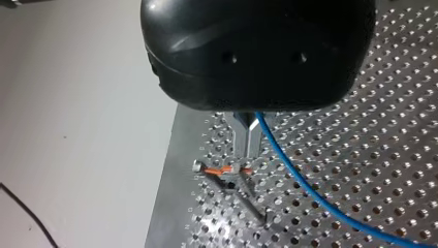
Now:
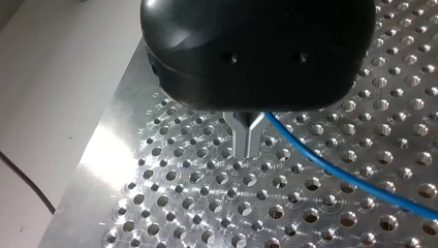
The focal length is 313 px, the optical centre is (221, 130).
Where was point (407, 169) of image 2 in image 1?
out of view
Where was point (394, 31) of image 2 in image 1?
[367, 180]
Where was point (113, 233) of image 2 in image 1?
out of view
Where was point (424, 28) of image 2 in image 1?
[388, 180]
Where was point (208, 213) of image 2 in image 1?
out of view
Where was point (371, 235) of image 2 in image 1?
out of view
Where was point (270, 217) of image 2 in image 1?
out of view
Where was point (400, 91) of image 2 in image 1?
[369, 238]
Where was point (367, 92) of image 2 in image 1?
[347, 235]
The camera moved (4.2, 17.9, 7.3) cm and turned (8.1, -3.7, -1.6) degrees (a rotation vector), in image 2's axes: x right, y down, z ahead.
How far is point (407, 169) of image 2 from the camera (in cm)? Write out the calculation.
Match in image 1: out of view, so can't triangulate
Depth ≈ 18.2 cm
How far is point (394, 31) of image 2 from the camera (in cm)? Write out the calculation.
Match in image 1: (367, 180)
Lens distortion: small
With the camera's turn undone = (367, 180) rotated by (-8.1, 3.7, 1.6) degrees = (396, 234)
Parallax in y = 234 - 31 = 203 px
Pixels from centre = 234 - 130 = 104 px
Depth = (focal length · move down - pixels from centre · move ahead) / parallax = (313 · 17.9 - 104 · 7.3) / 203 = (5602.7 - 759.2) / 203 = 4843.5 / 203 = 23.9 cm
